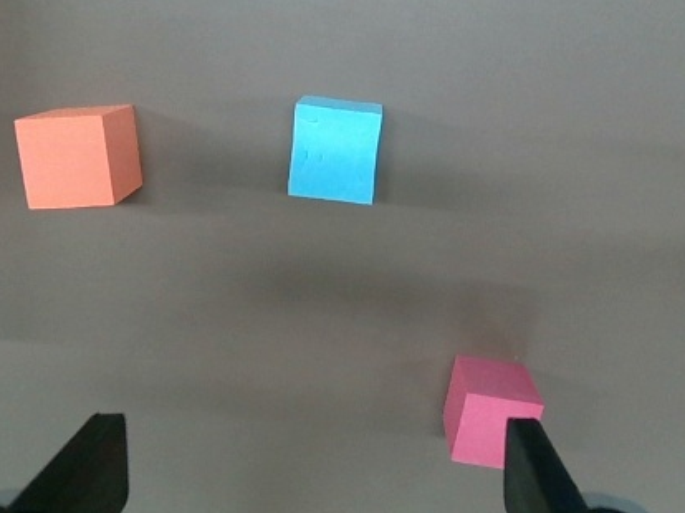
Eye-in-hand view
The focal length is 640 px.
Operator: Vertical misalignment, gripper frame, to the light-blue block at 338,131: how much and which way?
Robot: up: 7.7 cm
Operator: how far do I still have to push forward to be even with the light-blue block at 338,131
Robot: 26.5 cm
